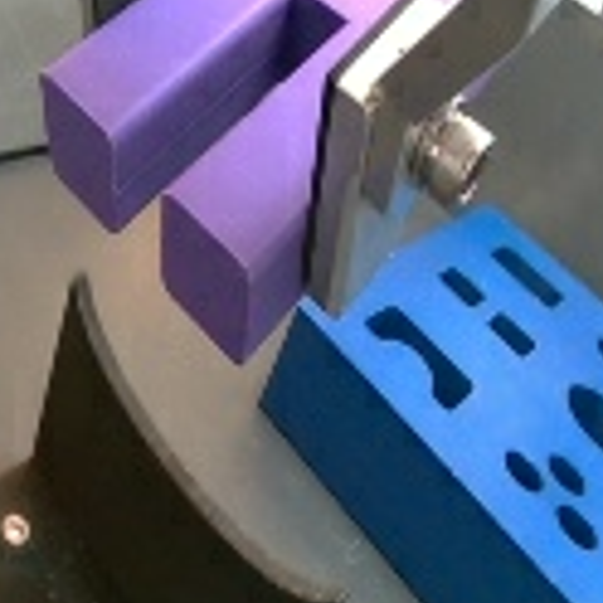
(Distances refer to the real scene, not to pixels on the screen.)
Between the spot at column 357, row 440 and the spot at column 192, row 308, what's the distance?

Best guess: 22.2 cm.

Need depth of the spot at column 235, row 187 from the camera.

12.8 cm from the camera.

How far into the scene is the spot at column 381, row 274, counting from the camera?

Roughly 40.5 cm.

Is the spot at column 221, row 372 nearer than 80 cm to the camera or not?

Yes.

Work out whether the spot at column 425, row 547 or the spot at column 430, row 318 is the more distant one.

It would be the spot at column 430, row 318.

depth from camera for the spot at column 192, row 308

Approximately 13.6 cm.

